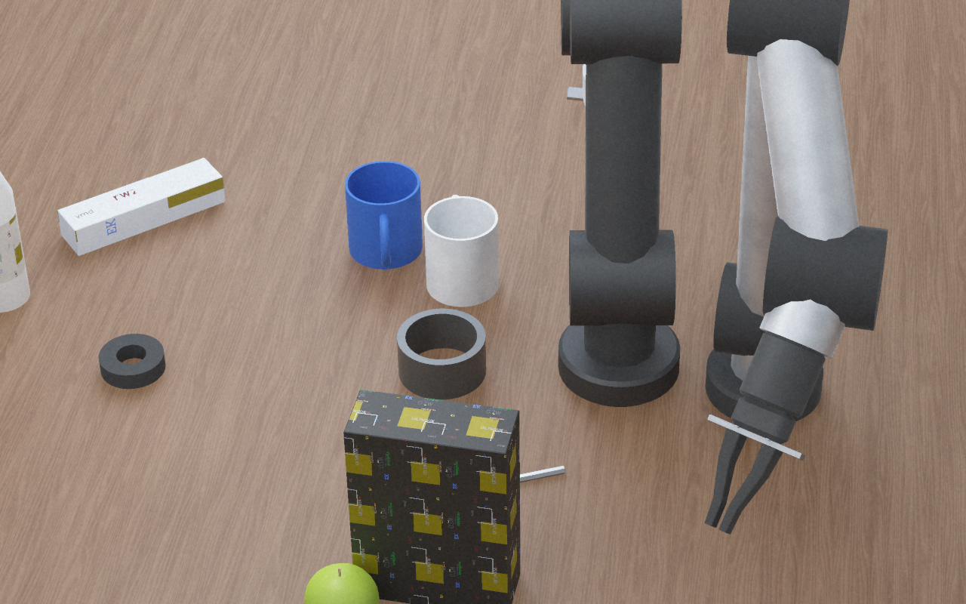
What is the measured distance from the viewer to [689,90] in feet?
9.496

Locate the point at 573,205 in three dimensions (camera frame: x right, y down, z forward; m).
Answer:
(0.105, -0.112, 2.710)

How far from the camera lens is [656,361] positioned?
2.435 metres

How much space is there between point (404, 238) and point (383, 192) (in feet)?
0.259

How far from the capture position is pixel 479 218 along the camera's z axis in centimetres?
258.0

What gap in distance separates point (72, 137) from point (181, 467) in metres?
0.627

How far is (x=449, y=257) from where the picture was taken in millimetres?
2526

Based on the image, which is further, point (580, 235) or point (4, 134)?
point (4, 134)

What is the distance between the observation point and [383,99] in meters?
2.890

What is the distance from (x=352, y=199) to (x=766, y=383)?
65.9cm

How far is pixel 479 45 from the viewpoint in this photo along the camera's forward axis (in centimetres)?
298.3

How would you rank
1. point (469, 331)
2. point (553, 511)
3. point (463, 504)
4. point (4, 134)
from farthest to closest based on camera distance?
point (4, 134)
point (469, 331)
point (553, 511)
point (463, 504)

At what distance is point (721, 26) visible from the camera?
118.51 inches

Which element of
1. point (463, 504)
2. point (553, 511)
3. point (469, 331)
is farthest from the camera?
point (469, 331)

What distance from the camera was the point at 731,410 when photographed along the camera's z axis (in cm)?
240.3

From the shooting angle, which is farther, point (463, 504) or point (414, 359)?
point (414, 359)

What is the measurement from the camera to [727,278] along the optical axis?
7.730 ft

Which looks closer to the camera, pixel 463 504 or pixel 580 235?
pixel 463 504

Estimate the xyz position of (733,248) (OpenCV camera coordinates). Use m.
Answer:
(0.285, -0.061, 2.642)

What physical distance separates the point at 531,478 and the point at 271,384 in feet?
1.032

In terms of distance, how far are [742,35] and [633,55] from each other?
20.1cm

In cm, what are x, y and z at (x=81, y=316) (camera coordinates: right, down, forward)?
(-44.3, 1.6, 256.2)

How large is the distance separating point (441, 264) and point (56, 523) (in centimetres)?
51.3
